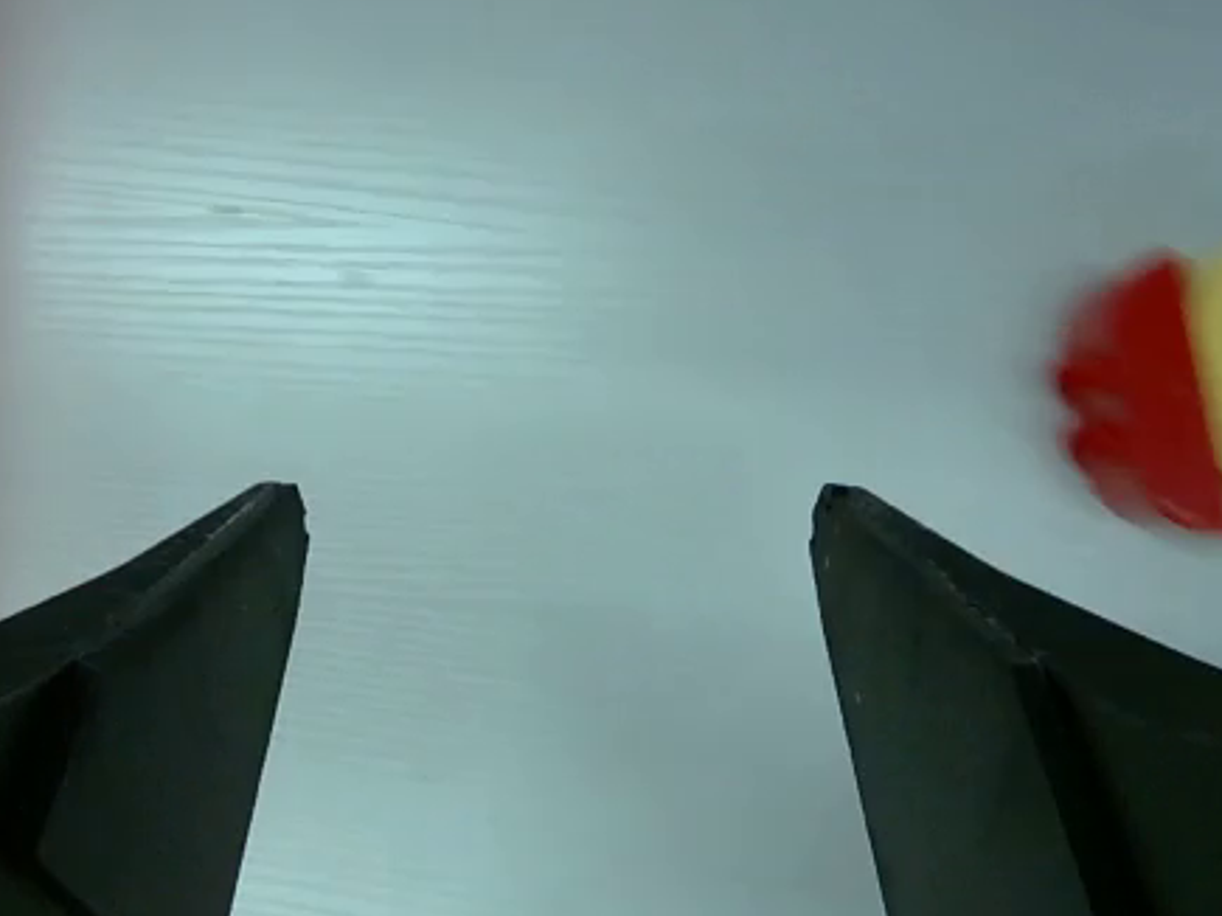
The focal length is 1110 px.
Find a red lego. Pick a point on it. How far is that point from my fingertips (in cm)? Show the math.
Where the fingertips would meet: at (552, 510), depth ≈ 14.9 cm
Red lego: at (1127, 372), depth ≈ 23.8 cm
Forward = object depth − fingertip depth = 23.8 − 14.9 = 8.9 cm
Right of the fingertips ≈ 12.5 cm
Down from the fingertips ≈ -1.7 cm
Straight-line distance = √(forward² + right² + down²) = √(8.9² + 12.5² + (-1.7)²) = 15.4 cm
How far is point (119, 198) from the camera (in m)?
0.302
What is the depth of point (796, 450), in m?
0.274
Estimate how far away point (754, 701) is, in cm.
26.9
